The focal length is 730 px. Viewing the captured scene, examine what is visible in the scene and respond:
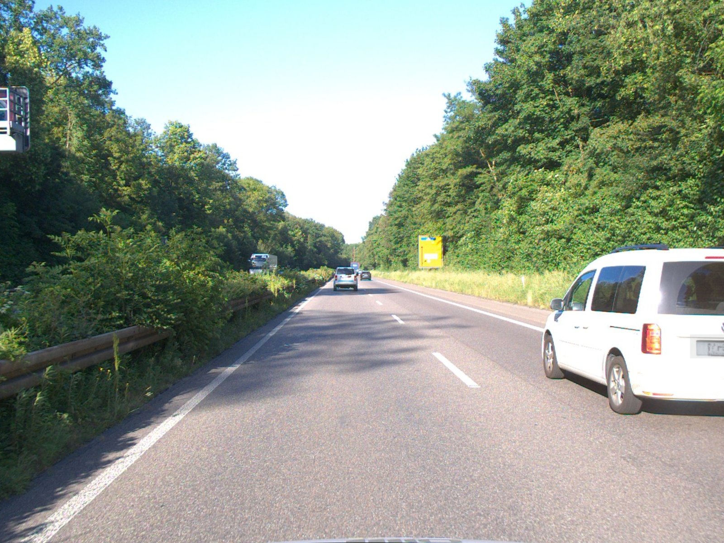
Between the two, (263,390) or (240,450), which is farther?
(263,390)

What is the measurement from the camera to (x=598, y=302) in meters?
9.22

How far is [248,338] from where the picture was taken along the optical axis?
1635 centimetres

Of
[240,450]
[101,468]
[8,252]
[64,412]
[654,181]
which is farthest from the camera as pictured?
[8,252]

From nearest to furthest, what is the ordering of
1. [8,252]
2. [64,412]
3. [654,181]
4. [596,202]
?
[64,412] < [654,181] < [596,202] < [8,252]

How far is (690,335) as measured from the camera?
679cm

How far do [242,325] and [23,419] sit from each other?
12.1 m

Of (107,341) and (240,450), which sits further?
(107,341)

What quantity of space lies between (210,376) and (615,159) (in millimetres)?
31337

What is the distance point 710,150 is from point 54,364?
23.2 metres

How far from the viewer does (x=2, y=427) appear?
5.94 metres

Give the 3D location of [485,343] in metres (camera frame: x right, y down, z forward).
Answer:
(2.68, 1.48, 15.78)

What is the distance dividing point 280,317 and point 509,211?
2997 cm

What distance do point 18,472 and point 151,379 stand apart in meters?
4.17

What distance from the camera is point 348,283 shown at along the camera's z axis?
54.1 metres

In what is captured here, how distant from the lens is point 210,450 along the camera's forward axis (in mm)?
6306

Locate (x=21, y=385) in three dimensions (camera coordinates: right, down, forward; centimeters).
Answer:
(-286, 91, 615)

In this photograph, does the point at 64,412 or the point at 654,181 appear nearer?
the point at 64,412

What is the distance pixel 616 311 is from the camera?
815 centimetres

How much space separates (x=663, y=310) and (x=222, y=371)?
642 centimetres

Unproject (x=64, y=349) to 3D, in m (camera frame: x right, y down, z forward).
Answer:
(-2.89, 0.72, 7.11)

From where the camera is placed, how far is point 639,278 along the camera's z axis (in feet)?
26.8

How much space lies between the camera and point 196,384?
985 cm
